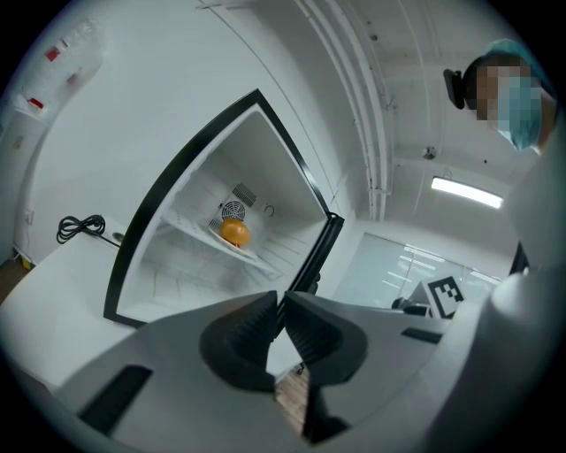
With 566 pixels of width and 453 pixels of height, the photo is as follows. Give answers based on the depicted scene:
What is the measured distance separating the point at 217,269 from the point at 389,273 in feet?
9.991

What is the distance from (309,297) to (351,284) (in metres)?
2.905

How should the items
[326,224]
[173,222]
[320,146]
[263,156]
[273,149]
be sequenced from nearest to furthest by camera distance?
[173,222], [273,149], [263,156], [326,224], [320,146]

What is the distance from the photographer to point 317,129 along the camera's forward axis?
1195 millimetres

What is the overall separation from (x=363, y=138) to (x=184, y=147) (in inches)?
78.29

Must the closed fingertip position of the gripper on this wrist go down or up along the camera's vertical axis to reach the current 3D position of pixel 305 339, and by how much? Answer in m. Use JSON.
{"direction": "down", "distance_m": 0.027}

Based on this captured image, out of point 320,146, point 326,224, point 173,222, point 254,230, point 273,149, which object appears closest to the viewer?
point 173,222

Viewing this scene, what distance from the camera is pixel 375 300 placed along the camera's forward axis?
207.5cm

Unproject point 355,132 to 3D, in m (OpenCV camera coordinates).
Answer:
(1.038, -1.357, 1.536)

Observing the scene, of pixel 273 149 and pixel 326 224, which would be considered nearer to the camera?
pixel 273 149

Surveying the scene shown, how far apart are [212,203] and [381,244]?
318.5 centimetres

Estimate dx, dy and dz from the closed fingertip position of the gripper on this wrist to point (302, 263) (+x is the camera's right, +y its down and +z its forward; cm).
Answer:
(5.4, 5.8, 28.7)

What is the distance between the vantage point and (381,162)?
1.511 metres

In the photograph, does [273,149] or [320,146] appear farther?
[320,146]

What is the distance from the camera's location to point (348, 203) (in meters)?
2.150

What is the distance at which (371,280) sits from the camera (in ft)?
7.427

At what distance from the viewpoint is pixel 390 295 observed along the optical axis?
1.993 m

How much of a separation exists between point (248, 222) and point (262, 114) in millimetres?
342

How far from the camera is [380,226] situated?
264.0cm

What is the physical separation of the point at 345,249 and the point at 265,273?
273.0cm

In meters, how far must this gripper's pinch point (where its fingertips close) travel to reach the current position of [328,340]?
0.056

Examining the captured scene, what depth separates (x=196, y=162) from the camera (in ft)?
0.496

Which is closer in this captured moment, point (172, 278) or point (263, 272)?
point (172, 278)

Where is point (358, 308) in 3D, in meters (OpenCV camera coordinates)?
(0.046, 0.049, 0.067)

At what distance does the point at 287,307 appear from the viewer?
10.1 centimetres

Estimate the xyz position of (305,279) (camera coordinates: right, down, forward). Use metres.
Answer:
(0.069, 0.158, 0.384)

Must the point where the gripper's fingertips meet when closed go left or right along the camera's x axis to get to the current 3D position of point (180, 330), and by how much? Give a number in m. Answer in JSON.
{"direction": "left", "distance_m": 0.054}
